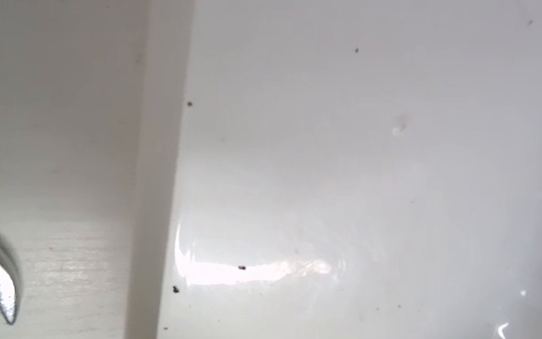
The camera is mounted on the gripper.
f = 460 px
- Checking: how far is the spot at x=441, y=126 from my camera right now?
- Approximately 15.7 cm.
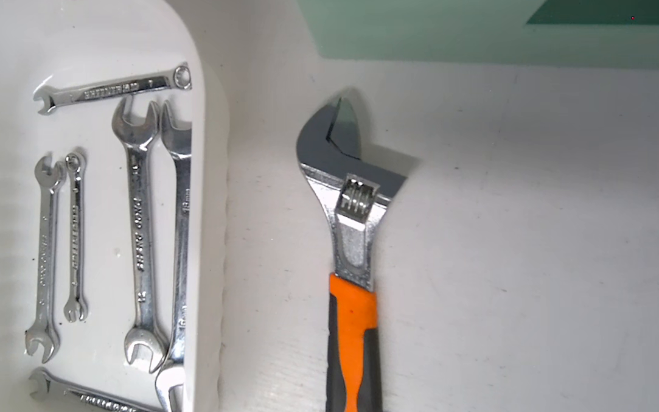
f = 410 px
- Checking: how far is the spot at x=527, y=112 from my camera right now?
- Approximately 20.9 cm.
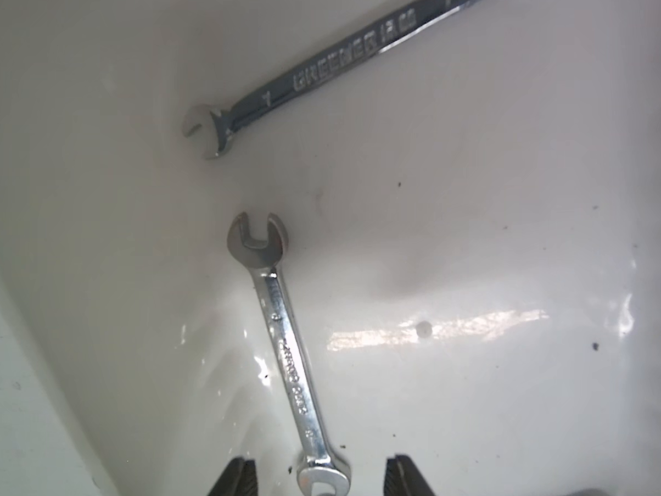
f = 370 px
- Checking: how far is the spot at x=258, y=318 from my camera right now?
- Approximately 14.1 cm.
